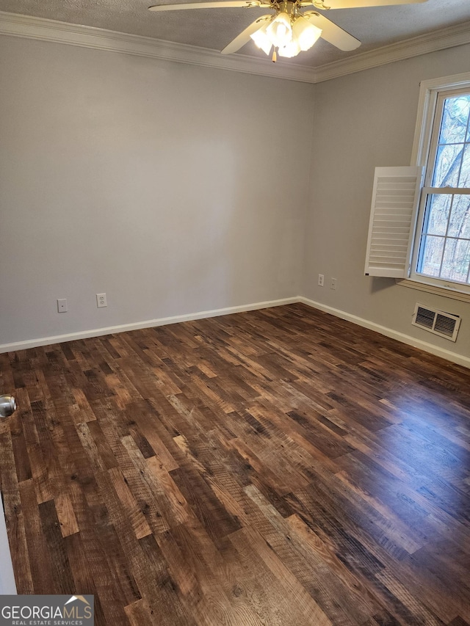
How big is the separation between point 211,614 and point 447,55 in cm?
396

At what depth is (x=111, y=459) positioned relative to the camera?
2148mm

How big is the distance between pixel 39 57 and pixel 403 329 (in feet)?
12.6

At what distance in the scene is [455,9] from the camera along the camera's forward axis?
106 inches

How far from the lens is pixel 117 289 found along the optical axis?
385 centimetres

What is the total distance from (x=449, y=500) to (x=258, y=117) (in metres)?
3.77

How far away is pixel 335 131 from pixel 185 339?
270 centimetres

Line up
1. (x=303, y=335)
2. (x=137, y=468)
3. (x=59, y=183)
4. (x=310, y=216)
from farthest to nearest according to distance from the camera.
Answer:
1. (x=310, y=216)
2. (x=303, y=335)
3. (x=59, y=183)
4. (x=137, y=468)

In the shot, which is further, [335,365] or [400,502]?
[335,365]

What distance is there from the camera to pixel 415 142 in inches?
137

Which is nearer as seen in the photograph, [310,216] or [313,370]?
[313,370]

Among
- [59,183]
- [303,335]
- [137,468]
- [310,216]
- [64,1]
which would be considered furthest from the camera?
[310,216]

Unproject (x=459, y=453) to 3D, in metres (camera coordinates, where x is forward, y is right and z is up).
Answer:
(2.27, 1.27, -0.80)

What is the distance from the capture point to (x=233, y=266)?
175 inches

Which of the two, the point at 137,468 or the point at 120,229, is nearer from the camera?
the point at 137,468

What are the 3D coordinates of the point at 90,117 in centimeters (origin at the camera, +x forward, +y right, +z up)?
(338, -121, 165)

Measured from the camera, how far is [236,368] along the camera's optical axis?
3.24 metres

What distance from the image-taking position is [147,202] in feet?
12.4

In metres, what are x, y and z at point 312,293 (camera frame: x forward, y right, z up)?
(4.88, 0.94, 0.24)

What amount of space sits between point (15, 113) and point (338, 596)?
12.2 ft

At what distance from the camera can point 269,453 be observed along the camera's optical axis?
223 centimetres

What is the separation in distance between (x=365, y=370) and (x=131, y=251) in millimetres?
2364

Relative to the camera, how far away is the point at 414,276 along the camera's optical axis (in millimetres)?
3732
